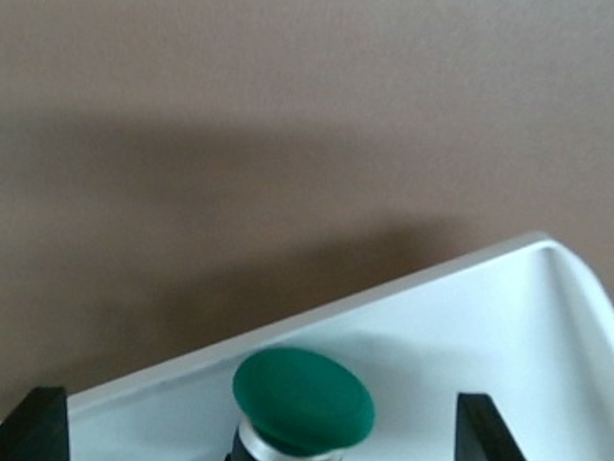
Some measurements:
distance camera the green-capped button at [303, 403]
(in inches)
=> About 7.3 in from the camera.
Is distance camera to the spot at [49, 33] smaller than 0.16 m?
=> Nope.
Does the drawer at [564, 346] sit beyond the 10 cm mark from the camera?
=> Yep.
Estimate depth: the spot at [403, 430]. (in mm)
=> Depth: 212 mm.
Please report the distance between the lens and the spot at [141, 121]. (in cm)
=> About 26.5 cm.
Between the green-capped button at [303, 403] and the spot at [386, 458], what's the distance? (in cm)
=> Approximately 4.7 cm.
